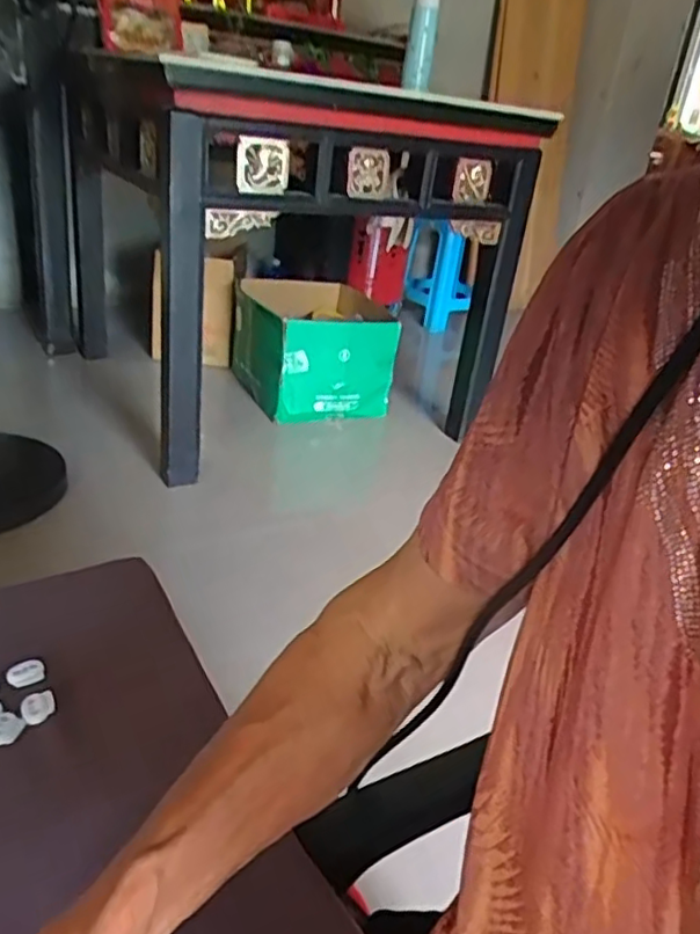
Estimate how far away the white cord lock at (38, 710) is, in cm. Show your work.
Edges: (20, 713), (56, 703)
Physical size ≈ 2.3 cm
Size in the image = sqrt((56 - 20)^2 + (713 - 703)^2) = 37 px
Focal length ≈ 710 px
Depth = focal length * physical size / size in the image = 710 * 2.3 / 37 = 44.1 cm
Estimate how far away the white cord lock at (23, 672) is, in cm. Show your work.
Edges: (5, 680), (45, 667)
Physical size ≈ 2.8 cm
Size in the image = sqrt((45 - 5)^2 + (680 - 667)^2) = 42 px
Depth = focal length * physical size / size in the image = 710 * 2.8 / 42 = 47.3 cm
